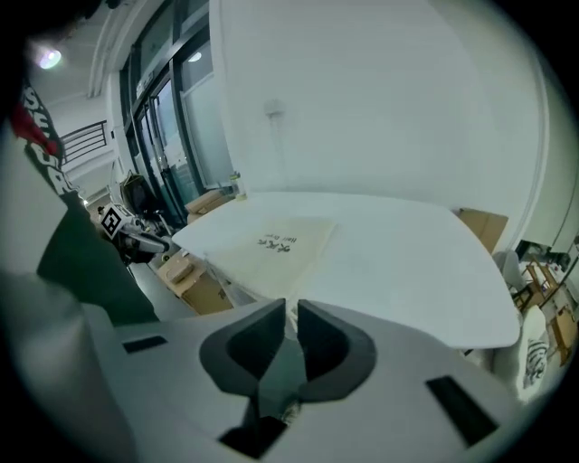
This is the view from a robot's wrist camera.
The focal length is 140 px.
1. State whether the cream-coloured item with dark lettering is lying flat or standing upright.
Lying flat
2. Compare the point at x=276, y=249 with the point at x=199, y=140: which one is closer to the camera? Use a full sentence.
Between the point at x=276, y=249 and the point at x=199, y=140, the one more in the foreground is the point at x=276, y=249.
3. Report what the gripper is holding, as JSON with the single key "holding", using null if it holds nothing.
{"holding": null}
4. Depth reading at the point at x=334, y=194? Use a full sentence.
Looking through the camera, the point at x=334, y=194 is about 67.1 cm away.
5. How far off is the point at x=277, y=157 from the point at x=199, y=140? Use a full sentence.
A string stretched from the point at x=199, y=140 to the point at x=277, y=157 would measure 122.8 cm.
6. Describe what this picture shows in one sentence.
A wide-angle view from behind a dark two-fingered gripper shows a white table with a flat cream-coloured item with dark lettering on it, in a white-walled room with cardboard boxes on the floor and tall dark-framed windows to the left.
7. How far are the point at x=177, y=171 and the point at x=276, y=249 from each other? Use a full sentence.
The estimated distance from the point at x=276, y=249 to the point at x=177, y=171 is 223.9 cm.
